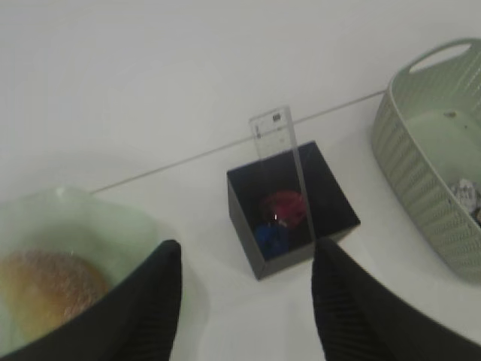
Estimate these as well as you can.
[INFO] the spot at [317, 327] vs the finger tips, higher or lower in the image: lower
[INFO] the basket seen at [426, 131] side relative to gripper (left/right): right
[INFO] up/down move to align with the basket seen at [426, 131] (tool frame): 35 millimetres down
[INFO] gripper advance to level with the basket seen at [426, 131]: 289 millimetres
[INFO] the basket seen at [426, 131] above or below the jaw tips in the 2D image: above
